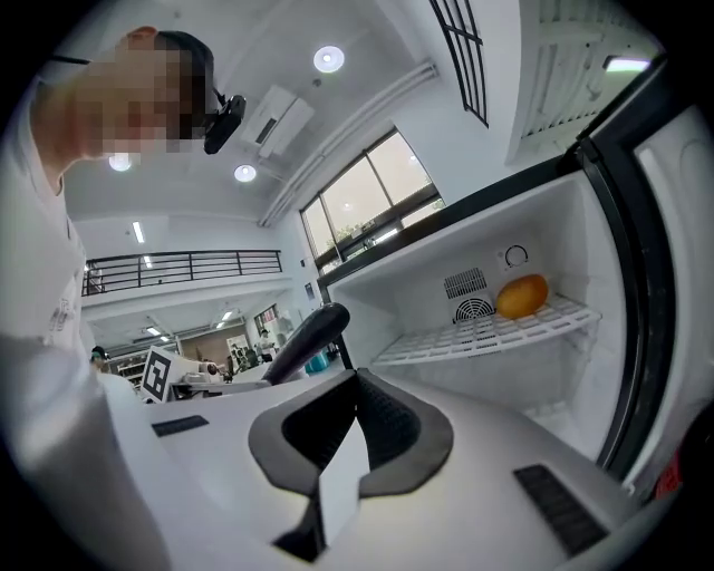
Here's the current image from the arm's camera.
which one closer to camera, the spot at (459, 152) or the spot at (228, 332)?
That's the spot at (459, 152).
Give the 3D distance separating the spot at (309, 206) and the spot at (317, 139). Measure in meters. No need to be exact.
It comes to 1.8 m.
Say which is nearer to the lens: the spot at (309, 206) or the spot at (317, 139).
The spot at (317, 139) is closest.
